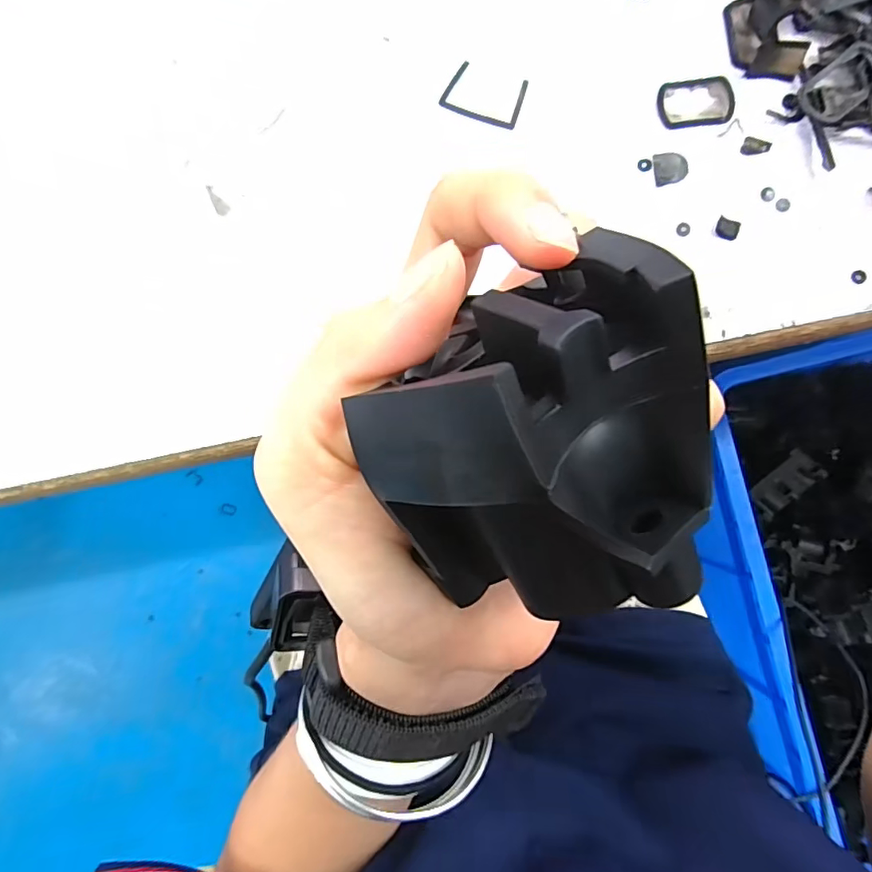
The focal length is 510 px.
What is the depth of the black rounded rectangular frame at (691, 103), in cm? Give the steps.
Edges: (656, 109), (735, 99)
Actual span ≈ 2.6 cm
Apparent span = √((735 - 656)² + (109 - 99)²) = 80 px
Depth = focal length · actual span / apparent span = 510 · 2.6 / 80 = 16.6 cm
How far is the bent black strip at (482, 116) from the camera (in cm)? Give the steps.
Edges: (447, 83), (522, 107)
Actual span ≈ 2.7 cm
Apparent span = √((522 - 447)² + (107 - 83)²) = 79 px
Depth = focal length · actual span / apparent span = 510 · 2.7 / 79 = 17.4 cm
